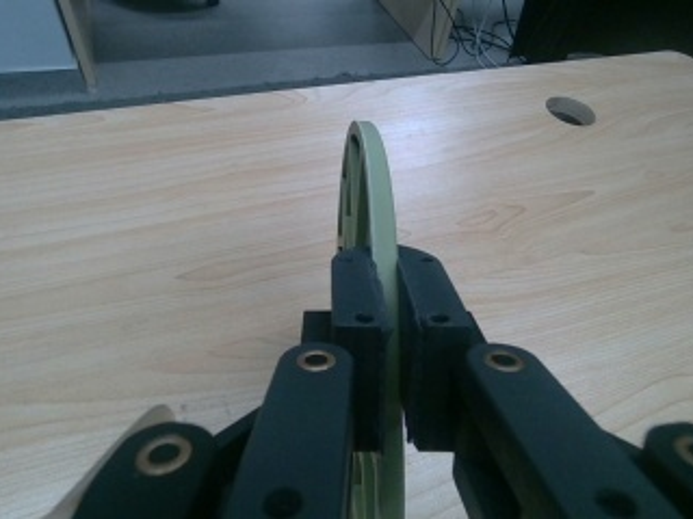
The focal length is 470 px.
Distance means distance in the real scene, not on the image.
Q1. I want to know how far point column 74, row 370 is from point column 490, row 474. No need to be exact.
A1. Roughly 23 cm

Q2. Need depth of point column 204, row 115 from the camera. No need to be exact.
A2. Roughly 38 cm

Q3. Of point column 572, row 113 and point column 299, row 232, which sits deeper in the scene?
A3. Point column 572, row 113

Q4. What's the distance to point column 74, row 370 from the camera position? No need to be exact.
A4. Roughly 24 cm

Q5. What's the distance to point column 9, row 50 from the camera position? No need to be exact.
A5. Roughly 122 cm

Q6. Not the pixel distance, the real one: how far is point column 572, row 113 from point column 299, row 232? No need to be exact.
A6. Roughly 32 cm

Q7. how far point column 9, row 50 from point column 460, row 362
No need to be exact.
A7. Roughly 157 cm

